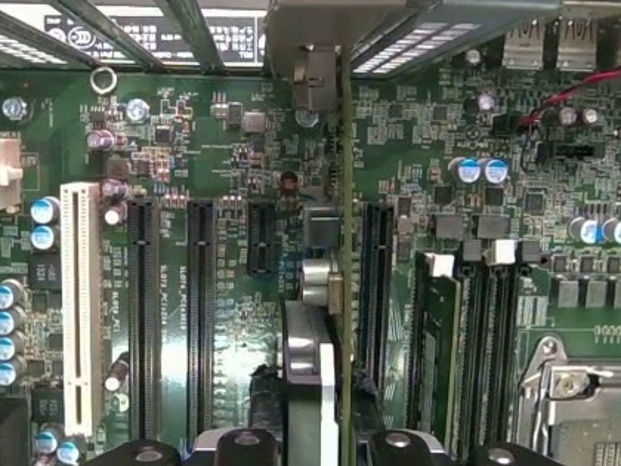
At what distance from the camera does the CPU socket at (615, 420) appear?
around 22.6cm

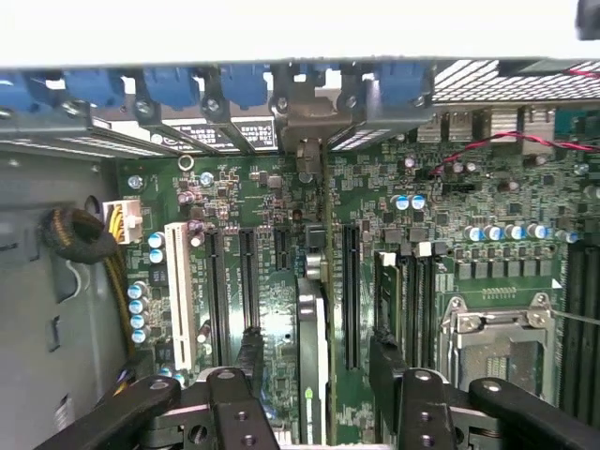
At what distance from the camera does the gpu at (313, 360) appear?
around 16.1cm

